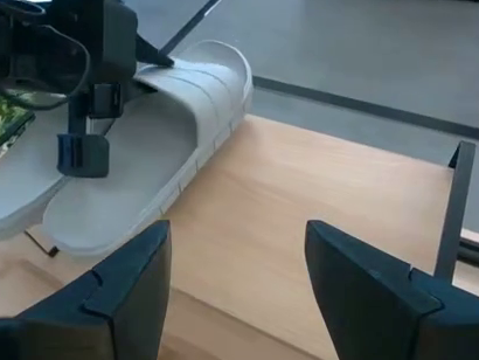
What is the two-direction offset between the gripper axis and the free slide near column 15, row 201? Left 18.1 centimetres and down 8.3 centimetres
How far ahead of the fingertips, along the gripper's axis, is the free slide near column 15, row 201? Roughly 20.3 centimetres
